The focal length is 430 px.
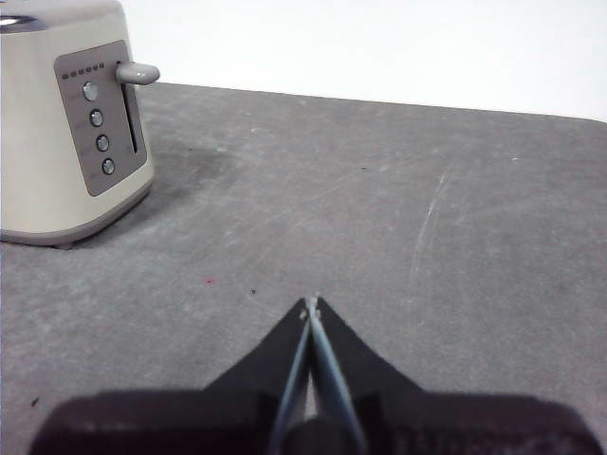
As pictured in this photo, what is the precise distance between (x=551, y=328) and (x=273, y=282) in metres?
0.200

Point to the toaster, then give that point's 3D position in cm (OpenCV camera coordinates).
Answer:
(62, 124), at (-18.1, -7.4, 31.2)

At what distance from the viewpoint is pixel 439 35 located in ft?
2.199

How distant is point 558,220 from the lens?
0.421m

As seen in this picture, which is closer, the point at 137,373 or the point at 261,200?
the point at 137,373

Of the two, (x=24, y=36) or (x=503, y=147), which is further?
(x=503, y=147)

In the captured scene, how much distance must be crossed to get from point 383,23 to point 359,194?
1.204 feet

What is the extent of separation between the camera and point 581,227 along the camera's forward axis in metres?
0.410

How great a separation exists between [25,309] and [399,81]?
0.621m

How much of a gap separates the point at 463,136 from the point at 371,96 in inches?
7.69

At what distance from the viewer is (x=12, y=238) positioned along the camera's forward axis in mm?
350

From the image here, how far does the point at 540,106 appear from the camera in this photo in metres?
0.692

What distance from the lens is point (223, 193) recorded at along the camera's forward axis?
453mm

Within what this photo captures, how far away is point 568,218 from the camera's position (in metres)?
0.423

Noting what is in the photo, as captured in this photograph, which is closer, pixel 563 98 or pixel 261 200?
pixel 261 200

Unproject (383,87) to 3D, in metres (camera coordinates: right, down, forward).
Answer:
(0.123, -0.235, 0.728)

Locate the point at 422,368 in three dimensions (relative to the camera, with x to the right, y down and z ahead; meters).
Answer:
(0.069, 0.089, 0.268)

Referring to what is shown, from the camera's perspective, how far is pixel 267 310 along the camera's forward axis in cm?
30.7
